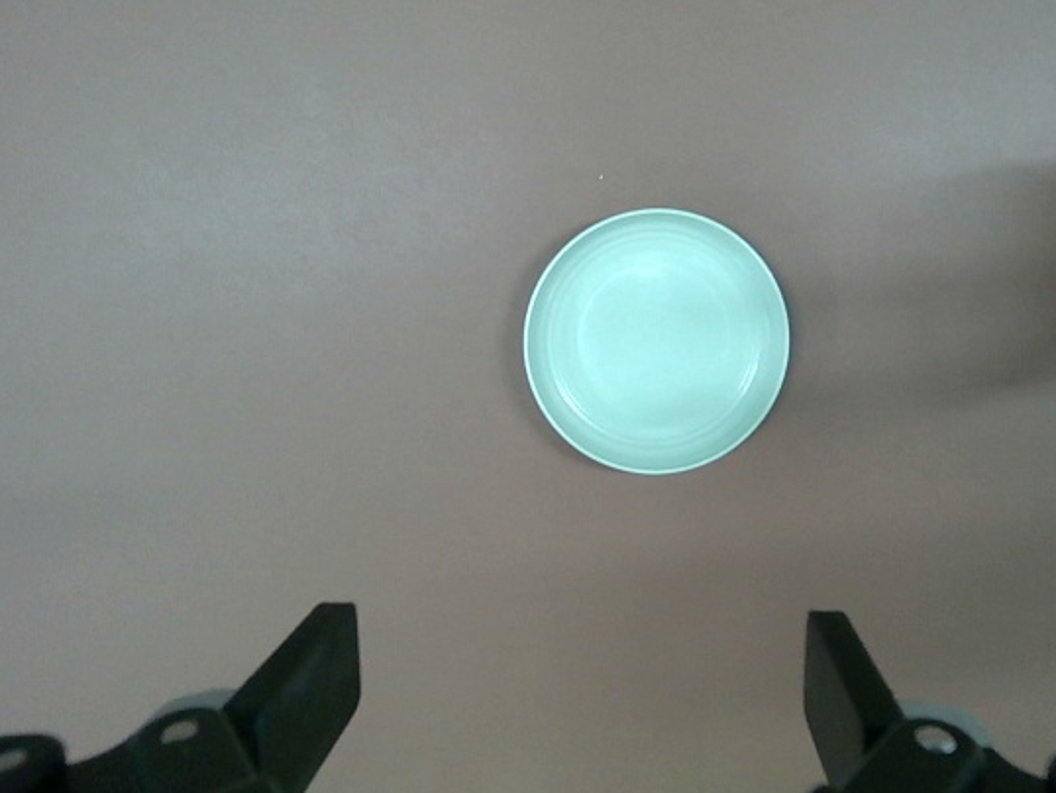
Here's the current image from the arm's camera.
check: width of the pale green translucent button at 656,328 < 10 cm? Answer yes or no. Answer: no
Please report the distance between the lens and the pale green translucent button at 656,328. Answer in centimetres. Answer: about 54.5 cm
